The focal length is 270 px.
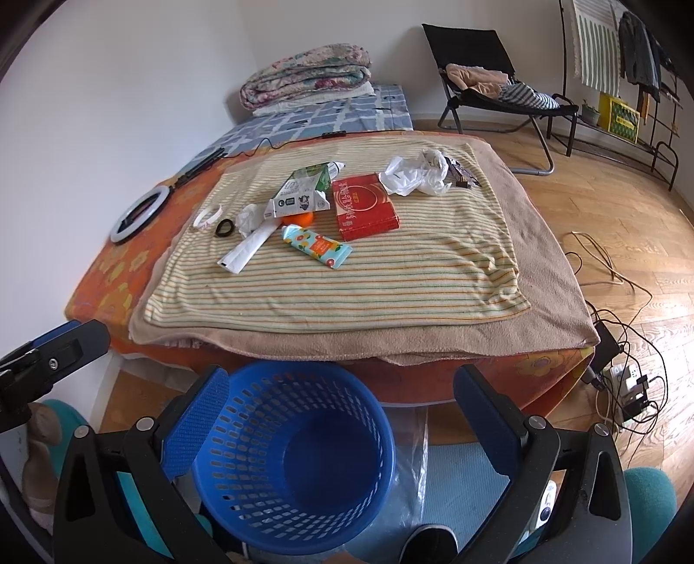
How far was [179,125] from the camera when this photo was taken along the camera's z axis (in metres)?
0.889

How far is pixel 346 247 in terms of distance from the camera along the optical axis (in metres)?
0.330

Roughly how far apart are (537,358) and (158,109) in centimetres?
139.4

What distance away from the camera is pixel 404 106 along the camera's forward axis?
2.697 feet

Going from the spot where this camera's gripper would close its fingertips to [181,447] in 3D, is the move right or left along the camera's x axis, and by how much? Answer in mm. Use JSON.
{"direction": "left", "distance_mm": 54}

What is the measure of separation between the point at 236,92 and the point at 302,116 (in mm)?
691

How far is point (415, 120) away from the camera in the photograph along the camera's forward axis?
5.127 ft

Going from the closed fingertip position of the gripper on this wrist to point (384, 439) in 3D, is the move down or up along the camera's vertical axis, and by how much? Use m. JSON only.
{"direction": "down", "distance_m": 0.118}

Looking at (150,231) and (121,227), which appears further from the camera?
(121,227)

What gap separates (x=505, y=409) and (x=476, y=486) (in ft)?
1.550

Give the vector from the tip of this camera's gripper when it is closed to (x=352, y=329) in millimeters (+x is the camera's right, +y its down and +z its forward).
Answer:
(10, 4, 134)

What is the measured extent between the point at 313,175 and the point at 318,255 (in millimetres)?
138

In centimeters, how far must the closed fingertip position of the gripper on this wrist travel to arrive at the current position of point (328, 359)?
13.3

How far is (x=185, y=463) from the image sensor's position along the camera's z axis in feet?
0.212

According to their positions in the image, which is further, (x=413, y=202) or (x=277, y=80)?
(x=277, y=80)

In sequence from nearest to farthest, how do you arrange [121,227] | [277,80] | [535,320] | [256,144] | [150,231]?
[535,320] → [150,231] → [121,227] → [256,144] → [277,80]

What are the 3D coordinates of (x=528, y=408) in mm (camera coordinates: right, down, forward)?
(297, 190, 315)

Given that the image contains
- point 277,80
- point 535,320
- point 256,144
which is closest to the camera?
point 535,320

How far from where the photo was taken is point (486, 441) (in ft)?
0.234

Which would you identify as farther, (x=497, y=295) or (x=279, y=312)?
(x=279, y=312)

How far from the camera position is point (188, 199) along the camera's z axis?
1.978ft

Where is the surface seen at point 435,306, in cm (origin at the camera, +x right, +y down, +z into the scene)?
(9.7, 1.9, 26.5)

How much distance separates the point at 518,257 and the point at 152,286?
1.837 ft

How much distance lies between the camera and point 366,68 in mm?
1024

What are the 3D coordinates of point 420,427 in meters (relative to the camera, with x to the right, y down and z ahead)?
(0.150, 0.264, 0.443)

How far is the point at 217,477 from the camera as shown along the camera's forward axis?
0.257 meters

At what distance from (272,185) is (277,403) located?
0.401 metres
